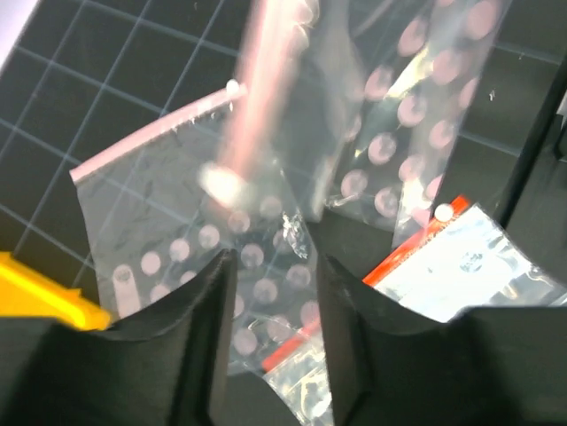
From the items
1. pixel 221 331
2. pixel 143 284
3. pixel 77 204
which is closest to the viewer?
pixel 221 331

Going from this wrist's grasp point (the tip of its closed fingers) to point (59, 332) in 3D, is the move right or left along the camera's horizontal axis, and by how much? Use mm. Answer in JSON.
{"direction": "left", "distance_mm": 19}

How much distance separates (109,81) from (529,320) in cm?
54.6

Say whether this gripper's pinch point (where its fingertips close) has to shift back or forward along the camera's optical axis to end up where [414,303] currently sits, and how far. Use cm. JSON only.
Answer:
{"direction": "forward", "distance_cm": 18.1}

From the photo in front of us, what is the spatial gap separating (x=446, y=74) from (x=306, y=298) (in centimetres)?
27.9

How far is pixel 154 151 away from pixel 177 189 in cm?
6.2

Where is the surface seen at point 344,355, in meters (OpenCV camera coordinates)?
(0.014, 0.033, 0.082)

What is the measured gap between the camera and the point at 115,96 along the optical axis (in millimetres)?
464

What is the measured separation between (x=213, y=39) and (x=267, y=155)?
17.7cm

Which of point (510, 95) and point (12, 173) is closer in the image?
point (510, 95)

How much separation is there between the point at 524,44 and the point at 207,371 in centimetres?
43.5

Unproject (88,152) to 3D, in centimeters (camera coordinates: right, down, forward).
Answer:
(-26.1, -8.3, 45.9)

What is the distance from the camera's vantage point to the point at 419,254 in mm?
338

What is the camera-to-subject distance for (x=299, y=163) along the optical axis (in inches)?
15.30

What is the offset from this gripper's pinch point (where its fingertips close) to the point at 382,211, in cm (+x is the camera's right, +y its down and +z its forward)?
(10.4, -2.2, 21.0)

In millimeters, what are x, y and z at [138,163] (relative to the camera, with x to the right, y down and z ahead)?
(-184, -64, 437)

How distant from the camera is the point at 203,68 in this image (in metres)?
0.44

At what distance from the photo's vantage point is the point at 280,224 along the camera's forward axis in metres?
0.38

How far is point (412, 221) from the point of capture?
0.35 m

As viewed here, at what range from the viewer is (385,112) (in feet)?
1.23

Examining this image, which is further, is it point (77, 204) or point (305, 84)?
point (77, 204)

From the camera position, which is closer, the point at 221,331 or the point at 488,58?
the point at 221,331

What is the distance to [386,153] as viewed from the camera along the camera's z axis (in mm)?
368

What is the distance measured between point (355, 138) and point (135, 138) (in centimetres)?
27.7

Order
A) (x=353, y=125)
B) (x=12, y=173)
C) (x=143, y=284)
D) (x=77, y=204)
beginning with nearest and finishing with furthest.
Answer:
1. (x=353, y=125)
2. (x=143, y=284)
3. (x=77, y=204)
4. (x=12, y=173)

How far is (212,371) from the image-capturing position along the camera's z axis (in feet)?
0.30

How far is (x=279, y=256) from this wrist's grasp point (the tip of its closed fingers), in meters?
0.23
